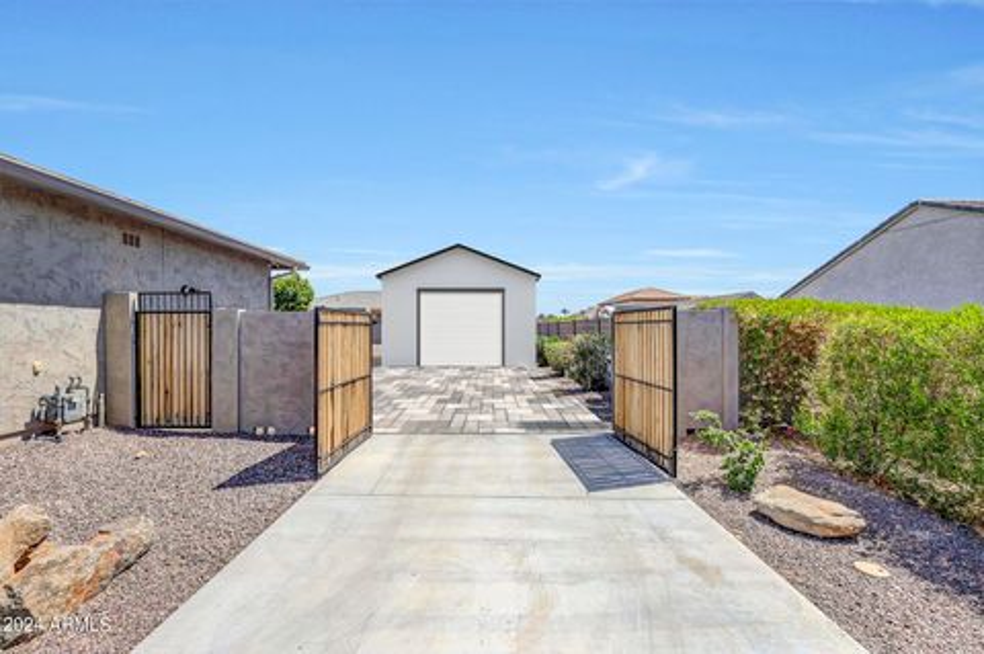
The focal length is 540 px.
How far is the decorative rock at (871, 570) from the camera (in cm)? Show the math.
Opposite edges: (853, 564), (890, 574)
Actual size ≈ 26.4 cm
Size in the image = sqrt((890 - 853)^2 + (574 - 564)^2) = 38 px
Distance = focal length * actual size / size in the image = 540 * 26.4 / 38 = 375.2 cm
